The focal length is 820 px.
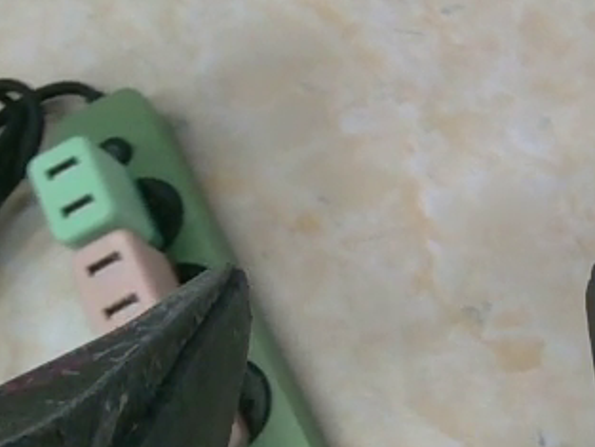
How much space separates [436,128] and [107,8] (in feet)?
0.626

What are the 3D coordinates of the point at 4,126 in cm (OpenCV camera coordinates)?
(-13.4, -4.6, 41.0)

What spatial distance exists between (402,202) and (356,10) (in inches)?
4.24

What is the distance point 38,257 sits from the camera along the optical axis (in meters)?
0.410

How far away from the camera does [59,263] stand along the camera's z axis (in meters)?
0.406

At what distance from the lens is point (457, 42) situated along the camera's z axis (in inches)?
15.50

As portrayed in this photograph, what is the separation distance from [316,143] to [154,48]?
0.104 meters

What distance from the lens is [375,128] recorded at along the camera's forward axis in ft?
1.276

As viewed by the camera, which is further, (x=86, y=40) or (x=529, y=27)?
(x=86, y=40)

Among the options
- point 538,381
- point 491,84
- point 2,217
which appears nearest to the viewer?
point 538,381

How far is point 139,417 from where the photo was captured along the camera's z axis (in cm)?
10.0

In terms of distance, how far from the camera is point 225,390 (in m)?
0.139

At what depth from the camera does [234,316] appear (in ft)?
0.472

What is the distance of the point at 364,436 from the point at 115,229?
12.9 cm

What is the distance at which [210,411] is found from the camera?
129 mm

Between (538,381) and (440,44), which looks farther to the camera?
(440,44)

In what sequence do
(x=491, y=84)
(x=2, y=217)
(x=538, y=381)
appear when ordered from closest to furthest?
(x=538, y=381), (x=491, y=84), (x=2, y=217)

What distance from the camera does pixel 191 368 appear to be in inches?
4.68

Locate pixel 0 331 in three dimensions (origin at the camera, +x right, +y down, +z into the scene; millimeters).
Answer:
(-130, 48, 401)

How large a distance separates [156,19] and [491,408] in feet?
0.850

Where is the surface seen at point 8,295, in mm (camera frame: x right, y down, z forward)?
(-129, 32, 407)

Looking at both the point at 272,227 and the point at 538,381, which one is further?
the point at 272,227

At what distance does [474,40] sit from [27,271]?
23.6cm
